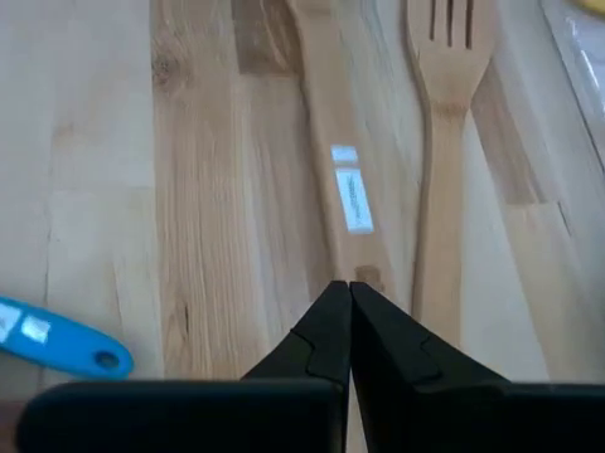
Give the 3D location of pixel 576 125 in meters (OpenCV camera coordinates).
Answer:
(0.170, -0.063, 0.248)

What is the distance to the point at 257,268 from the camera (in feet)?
0.607

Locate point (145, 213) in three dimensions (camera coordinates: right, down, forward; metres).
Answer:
(-0.070, -0.006, 0.184)

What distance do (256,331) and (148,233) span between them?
0.064 metres

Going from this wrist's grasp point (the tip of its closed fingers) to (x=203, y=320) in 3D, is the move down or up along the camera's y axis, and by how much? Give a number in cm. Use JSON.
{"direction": "down", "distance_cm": 2.1}

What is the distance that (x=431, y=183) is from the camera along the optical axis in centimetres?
21.2

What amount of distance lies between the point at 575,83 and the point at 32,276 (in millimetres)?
321

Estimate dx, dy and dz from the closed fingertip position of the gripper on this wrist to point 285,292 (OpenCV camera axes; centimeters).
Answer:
(-2.0, 1.1, 7.5)

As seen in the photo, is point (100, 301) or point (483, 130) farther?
point (483, 130)

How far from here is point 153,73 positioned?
0.207 meters

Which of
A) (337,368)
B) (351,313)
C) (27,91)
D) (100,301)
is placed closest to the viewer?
(337,368)

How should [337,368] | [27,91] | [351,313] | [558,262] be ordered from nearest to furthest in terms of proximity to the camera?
[337,368]
[351,313]
[27,91]
[558,262]

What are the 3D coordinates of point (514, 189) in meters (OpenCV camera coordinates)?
(0.118, -0.021, 0.224)

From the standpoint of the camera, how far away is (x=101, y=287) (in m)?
0.171

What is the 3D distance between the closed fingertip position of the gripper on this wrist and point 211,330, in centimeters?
8.6

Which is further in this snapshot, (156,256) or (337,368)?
(156,256)

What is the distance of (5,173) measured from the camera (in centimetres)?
17.8

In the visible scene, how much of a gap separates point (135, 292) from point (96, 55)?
0.398 ft

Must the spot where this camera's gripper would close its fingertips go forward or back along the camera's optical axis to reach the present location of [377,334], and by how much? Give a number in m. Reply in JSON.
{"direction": "back", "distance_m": 0.037}

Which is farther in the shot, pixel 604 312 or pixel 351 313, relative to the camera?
pixel 604 312

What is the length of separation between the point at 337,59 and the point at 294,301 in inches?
5.45

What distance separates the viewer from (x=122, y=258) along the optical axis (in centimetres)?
17.6

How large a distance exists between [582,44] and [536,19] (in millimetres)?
36

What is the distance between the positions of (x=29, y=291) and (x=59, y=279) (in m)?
0.012

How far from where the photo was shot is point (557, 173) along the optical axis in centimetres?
23.4

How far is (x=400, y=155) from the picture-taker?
21.8 cm

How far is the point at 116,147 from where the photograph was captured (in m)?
0.191
